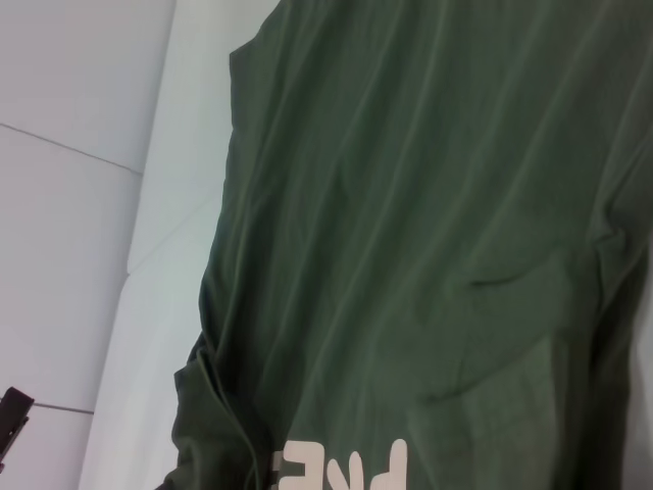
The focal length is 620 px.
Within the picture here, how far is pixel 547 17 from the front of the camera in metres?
0.298

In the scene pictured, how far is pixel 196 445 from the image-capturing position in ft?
1.357

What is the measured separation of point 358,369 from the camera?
0.349 metres

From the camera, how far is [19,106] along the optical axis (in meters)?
0.979

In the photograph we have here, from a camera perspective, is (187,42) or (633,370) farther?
(187,42)

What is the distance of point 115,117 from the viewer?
1060 mm

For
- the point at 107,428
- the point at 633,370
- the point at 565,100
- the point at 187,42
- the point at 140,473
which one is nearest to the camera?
the point at 633,370

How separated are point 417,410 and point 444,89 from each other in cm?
17.9

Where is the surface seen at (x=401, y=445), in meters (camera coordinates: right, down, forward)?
(0.034, 0.096, 0.301)

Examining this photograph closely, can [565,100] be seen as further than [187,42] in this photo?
No

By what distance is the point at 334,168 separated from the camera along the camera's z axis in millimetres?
422

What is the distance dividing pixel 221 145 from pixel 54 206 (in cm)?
40.7

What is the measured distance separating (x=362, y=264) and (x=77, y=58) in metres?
0.879

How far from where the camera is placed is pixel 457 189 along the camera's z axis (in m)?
0.319

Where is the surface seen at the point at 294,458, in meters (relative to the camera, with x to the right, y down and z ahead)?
(-0.023, 0.126, 0.373)

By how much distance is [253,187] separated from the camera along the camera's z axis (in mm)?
523

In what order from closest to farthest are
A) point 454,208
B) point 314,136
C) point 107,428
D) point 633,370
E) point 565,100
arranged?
point 633,370, point 565,100, point 454,208, point 314,136, point 107,428

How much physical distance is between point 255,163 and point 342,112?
0.144 meters

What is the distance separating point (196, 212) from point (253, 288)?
0.252 m

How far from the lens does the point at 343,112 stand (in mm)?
450

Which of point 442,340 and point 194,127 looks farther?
point 194,127

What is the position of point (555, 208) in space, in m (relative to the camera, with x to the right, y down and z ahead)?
(0.093, -0.017, 0.259)

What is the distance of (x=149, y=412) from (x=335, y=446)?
37.1 centimetres
